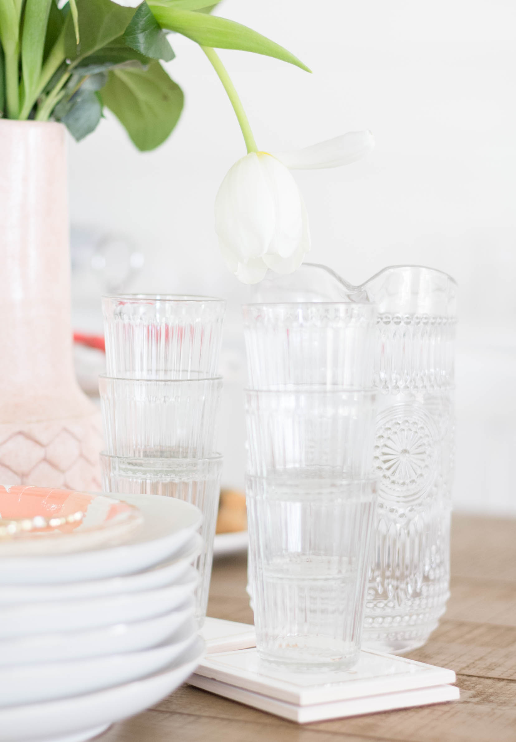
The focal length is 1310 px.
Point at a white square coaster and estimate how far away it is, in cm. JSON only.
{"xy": [333, 705], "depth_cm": 67.6}
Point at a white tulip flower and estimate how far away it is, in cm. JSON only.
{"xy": [274, 205], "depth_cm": 74.7}
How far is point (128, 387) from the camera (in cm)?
76.6
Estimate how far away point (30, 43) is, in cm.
87.7
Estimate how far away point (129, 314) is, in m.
0.78
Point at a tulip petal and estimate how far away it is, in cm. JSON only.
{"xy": [245, 209], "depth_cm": 74.6}
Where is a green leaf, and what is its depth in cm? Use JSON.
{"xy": [219, 32], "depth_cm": 81.4}
